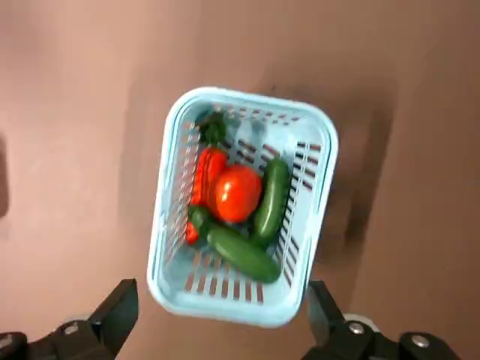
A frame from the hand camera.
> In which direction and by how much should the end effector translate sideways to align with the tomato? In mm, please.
3 right
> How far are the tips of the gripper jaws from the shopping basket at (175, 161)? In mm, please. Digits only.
216
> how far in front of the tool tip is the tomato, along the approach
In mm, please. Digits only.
270
